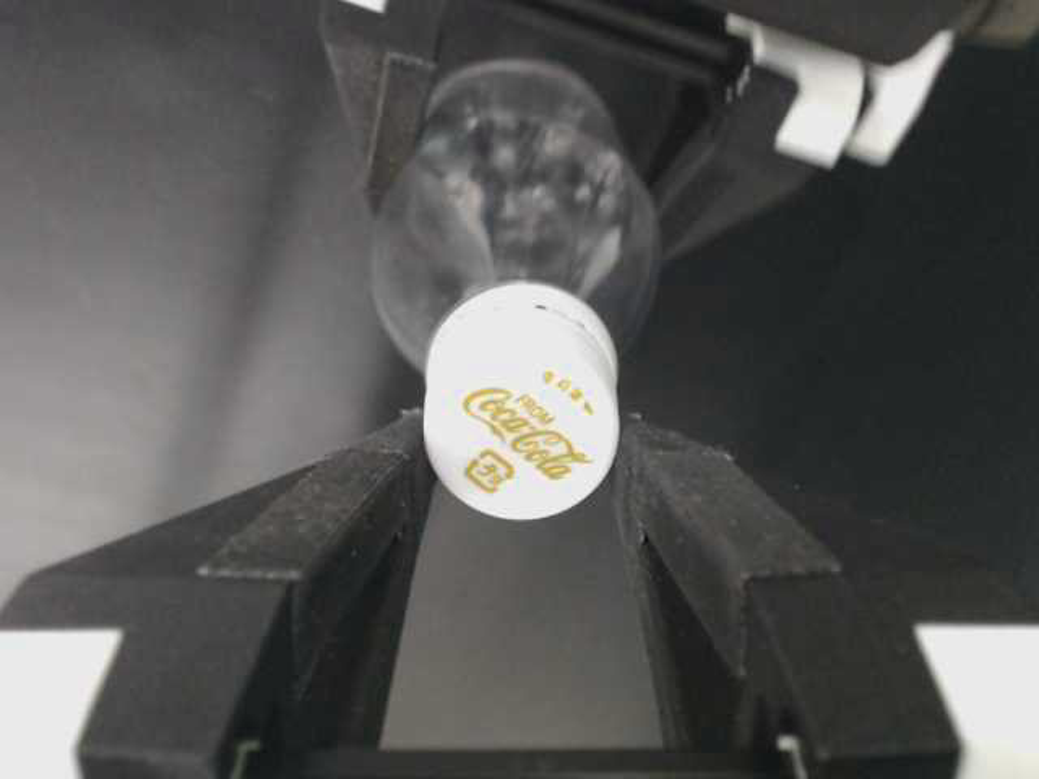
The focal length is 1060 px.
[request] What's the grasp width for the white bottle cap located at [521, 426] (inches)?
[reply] My estimate is 1.2 inches.
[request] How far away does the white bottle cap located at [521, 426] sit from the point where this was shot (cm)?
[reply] The camera is 17.6 centimetres from the white bottle cap located at [521, 426].
